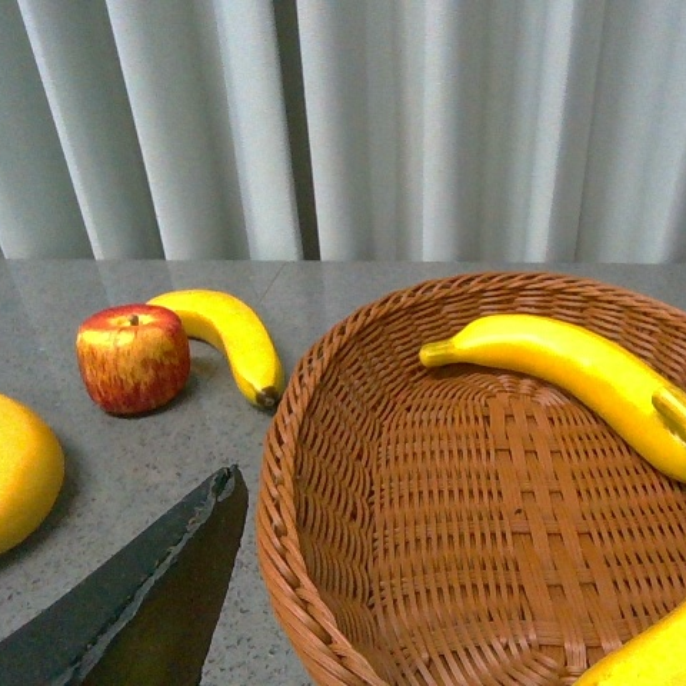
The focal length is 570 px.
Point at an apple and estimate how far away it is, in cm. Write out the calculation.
Location: (130, 346)
Edge pixels: (123, 304), (145, 411)
Apparent size = √((145 - 123)² + (411 - 304)²) = 109 px
True size ≈ 7.2 cm
Depth = focal length × true size / apparent size = 570 × 7.2 / 109 = 37.7 cm
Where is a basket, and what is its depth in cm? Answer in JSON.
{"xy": [463, 529], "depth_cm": 27.7}
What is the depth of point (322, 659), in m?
0.162
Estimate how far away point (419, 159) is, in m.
0.583
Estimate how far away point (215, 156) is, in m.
0.612
